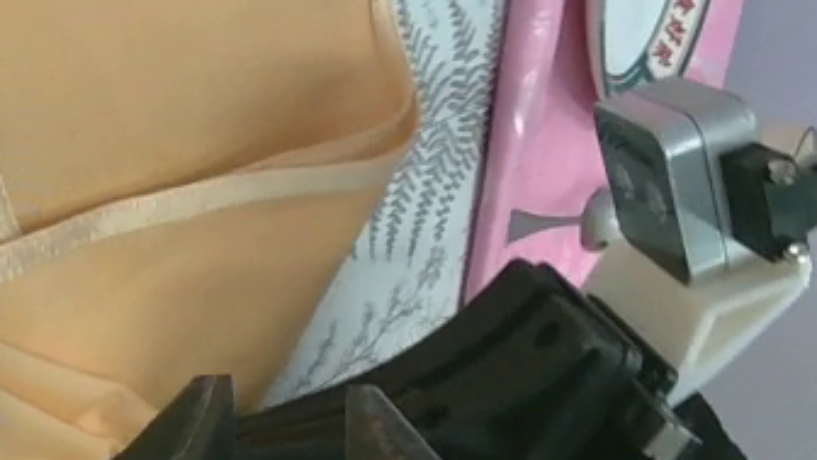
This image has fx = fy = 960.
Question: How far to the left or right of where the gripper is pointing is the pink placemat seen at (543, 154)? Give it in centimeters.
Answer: About 11.0 cm right.

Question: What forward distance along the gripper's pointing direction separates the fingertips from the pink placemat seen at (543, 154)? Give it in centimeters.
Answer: Around 23.4 cm forward.

